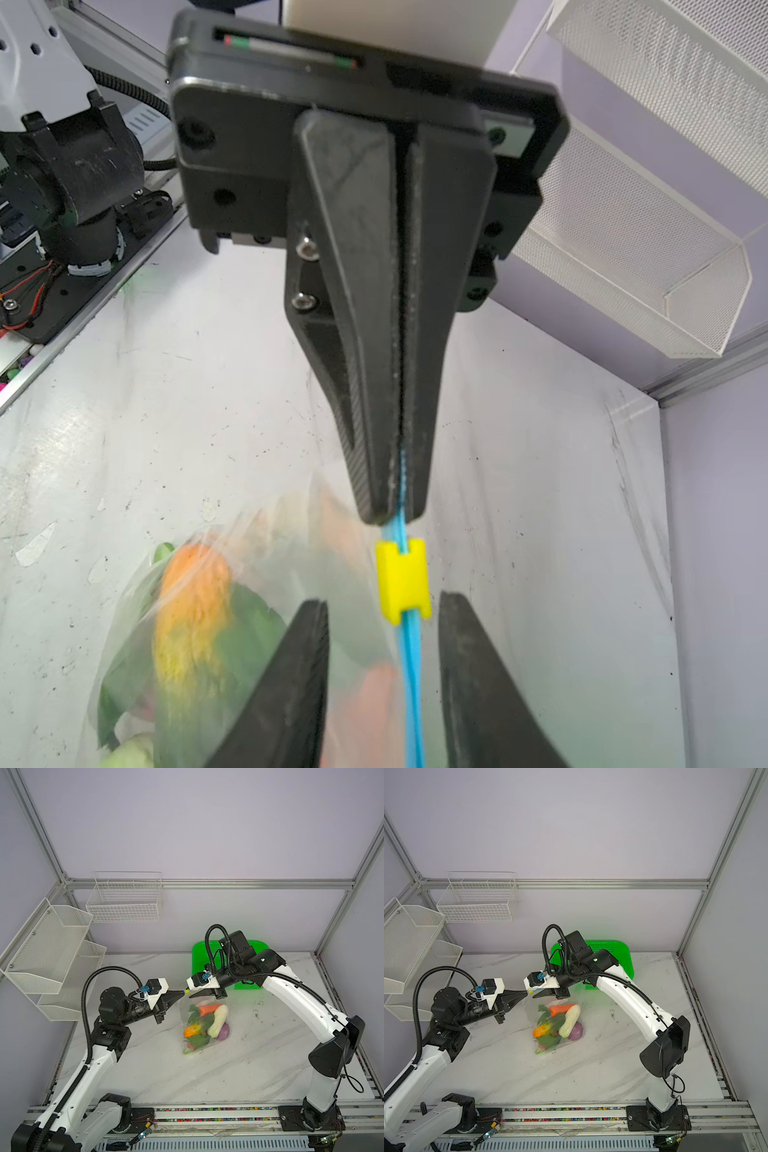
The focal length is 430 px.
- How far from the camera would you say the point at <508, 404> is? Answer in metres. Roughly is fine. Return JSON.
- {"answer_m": 0.56}
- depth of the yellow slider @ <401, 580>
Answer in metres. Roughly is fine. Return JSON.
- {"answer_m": 0.09}
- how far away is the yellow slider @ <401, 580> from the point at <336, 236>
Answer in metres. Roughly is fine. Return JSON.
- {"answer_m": 0.07}
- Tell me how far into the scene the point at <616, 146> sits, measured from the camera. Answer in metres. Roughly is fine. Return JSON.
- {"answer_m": 0.47}
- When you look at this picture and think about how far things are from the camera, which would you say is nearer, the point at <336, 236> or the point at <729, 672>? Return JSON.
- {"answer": "point at <336, 236>"}
